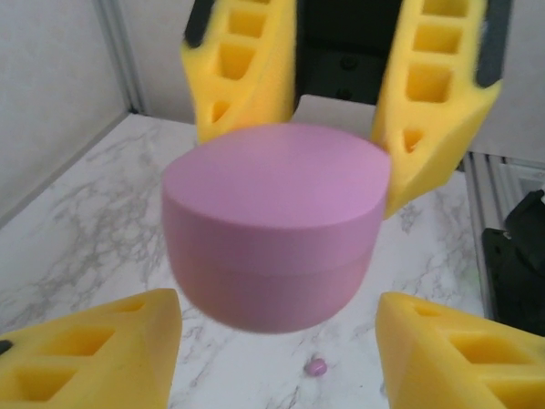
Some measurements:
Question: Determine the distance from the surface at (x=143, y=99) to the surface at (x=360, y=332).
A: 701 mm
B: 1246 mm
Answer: A

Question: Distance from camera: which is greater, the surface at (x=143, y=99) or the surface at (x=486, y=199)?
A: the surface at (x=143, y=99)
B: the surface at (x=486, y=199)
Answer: A

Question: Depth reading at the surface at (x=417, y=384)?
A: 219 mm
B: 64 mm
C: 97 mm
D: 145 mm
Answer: B

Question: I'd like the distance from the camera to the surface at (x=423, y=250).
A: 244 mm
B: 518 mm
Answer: B

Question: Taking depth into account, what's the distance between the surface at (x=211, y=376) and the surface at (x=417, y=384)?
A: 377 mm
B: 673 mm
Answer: A

